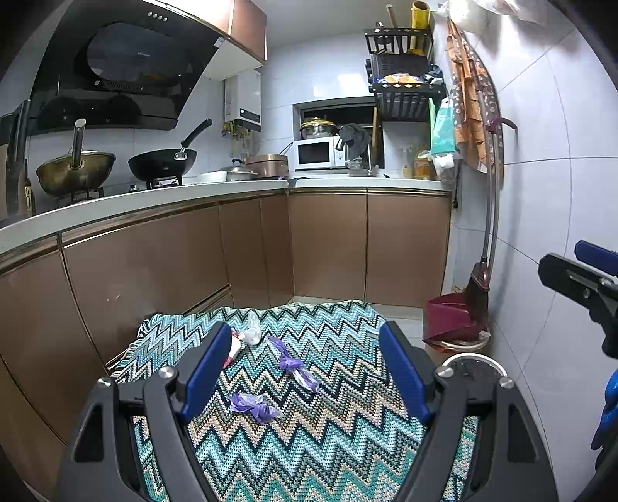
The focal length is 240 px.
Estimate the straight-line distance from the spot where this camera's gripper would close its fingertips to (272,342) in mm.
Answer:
373

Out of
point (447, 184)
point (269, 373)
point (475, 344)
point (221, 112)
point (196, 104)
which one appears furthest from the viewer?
point (221, 112)

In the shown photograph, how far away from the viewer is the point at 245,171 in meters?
1.477

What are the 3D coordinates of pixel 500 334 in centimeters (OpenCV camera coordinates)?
(72.8, 28.1, 62.8)

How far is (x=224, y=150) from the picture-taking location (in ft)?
5.060

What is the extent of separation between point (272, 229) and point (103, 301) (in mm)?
885

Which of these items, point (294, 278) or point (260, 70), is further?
point (260, 70)

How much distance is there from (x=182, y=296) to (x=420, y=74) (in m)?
1.575

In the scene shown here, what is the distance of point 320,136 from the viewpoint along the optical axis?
171.2 cm

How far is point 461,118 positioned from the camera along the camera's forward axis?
0.672 meters

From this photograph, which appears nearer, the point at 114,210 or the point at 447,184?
the point at 114,210

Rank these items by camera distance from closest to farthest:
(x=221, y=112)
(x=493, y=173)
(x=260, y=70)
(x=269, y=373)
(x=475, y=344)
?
(x=269, y=373), (x=493, y=173), (x=475, y=344), (x=221, y=112), (x=260, y=70)

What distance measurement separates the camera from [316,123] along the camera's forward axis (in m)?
1.674

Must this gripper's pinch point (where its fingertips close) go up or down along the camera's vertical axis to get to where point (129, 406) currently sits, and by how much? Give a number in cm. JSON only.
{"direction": "down", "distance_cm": 1.7}

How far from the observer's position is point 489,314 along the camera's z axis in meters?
0.746

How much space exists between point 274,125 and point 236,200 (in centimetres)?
124.9

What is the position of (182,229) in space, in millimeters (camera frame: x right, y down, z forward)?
(-372, -91, 645)

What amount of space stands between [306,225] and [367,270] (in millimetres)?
434

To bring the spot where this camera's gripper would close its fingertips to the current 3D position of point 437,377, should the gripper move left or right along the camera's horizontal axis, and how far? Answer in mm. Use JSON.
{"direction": "right", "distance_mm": 48}

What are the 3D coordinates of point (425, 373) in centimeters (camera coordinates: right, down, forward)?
(4.4, 4.2, 7.2)

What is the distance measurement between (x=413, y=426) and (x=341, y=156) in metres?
1.718

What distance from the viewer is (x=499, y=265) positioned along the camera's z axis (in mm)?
705

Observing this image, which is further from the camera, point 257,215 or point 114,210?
point 257,215

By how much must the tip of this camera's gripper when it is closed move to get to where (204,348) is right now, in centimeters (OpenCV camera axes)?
(-4.2, 0.2, -4.3)

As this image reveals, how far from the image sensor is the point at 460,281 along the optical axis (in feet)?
3.142

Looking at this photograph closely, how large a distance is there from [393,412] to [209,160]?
165.4 centimetres

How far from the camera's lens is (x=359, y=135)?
139.5 centimetres
